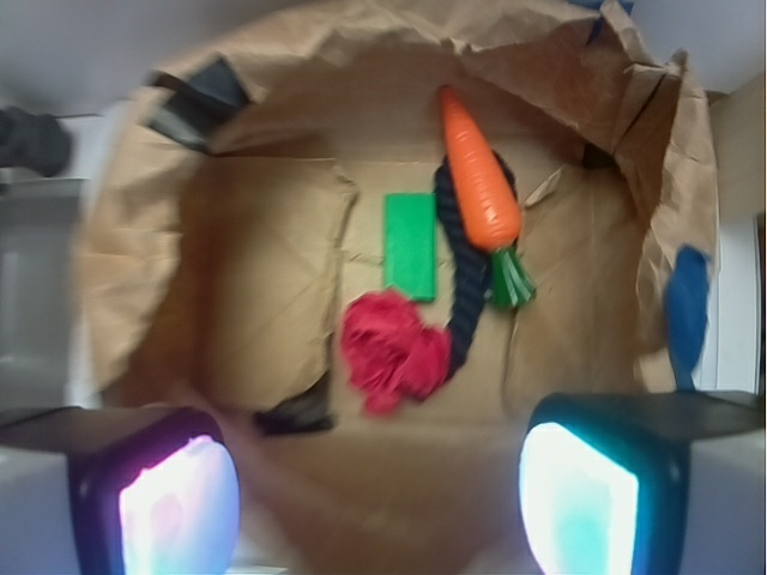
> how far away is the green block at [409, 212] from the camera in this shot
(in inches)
I'd say 9.0 in.
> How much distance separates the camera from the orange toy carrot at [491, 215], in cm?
The depth is 20.3 cm.
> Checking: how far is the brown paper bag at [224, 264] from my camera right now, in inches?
Somewhere near 9.7 in.
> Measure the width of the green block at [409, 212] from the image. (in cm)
Roughly 2.9 cm.
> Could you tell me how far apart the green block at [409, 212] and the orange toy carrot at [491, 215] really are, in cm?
I'd say 4.8 cm.
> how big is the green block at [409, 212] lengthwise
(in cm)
My estimate is 6.1 cm.
